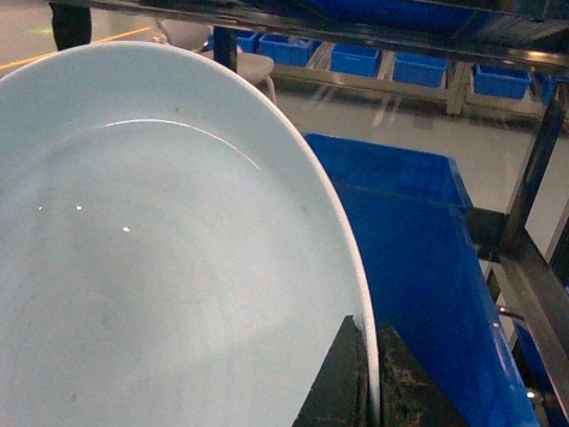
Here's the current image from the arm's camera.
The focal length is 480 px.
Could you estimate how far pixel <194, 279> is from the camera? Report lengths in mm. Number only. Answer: 129
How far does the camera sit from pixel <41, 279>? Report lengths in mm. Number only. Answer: 148
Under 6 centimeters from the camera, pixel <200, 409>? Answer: No
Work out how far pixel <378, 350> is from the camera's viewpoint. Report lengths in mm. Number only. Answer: 85
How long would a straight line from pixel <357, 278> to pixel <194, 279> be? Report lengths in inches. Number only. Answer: 2.2
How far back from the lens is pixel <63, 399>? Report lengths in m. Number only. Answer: 0.134
